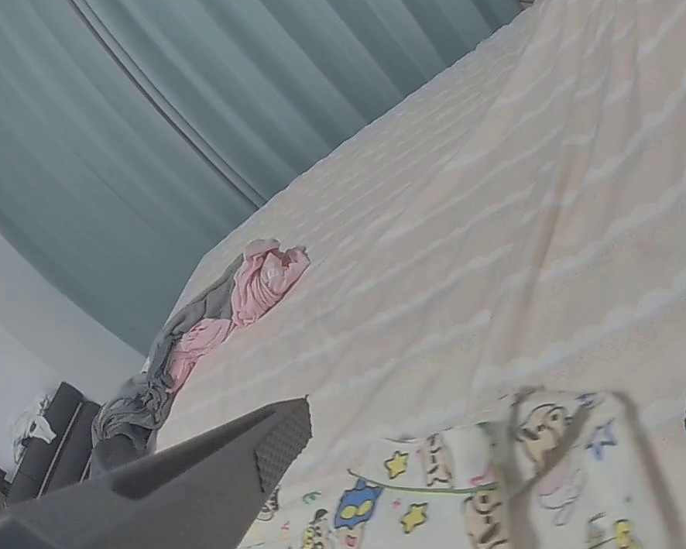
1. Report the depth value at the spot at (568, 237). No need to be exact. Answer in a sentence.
In this image, the depth of the spot at (568, 237) is roughly 32 centimeters.
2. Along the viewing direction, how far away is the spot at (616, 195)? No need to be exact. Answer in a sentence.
From the look of it, the spot at (616, 195) is 29 centimeters from the camera.
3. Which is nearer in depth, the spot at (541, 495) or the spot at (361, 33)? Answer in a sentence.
Comparing the spot at (541, 495) and the spot at (361, 33), the smaller distance from the camera belongs to the spot at (541, 495).
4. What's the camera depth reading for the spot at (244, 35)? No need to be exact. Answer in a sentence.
From the lens, the spot at (244, 35) is about 141 centimeters away.
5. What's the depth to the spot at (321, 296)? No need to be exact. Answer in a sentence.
Relative to the camera, the spot at (321, 296) sits at a depth of 67 centimeters.
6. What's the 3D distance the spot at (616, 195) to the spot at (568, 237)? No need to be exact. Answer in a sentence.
The segment joining the spot at (616, 195) and the spot at (568, 237) has a length of 6 centimeters.
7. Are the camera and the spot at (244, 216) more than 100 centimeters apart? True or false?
true
